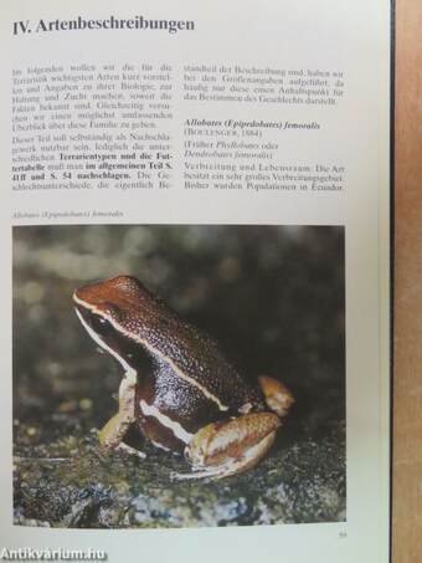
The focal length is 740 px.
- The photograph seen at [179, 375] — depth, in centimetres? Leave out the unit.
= 27.8
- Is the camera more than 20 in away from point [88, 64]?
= No
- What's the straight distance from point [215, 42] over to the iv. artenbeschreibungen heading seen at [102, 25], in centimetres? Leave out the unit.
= 4.2
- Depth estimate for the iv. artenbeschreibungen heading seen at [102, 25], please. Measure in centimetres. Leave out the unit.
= 27.4
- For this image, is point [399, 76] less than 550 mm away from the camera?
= Yes
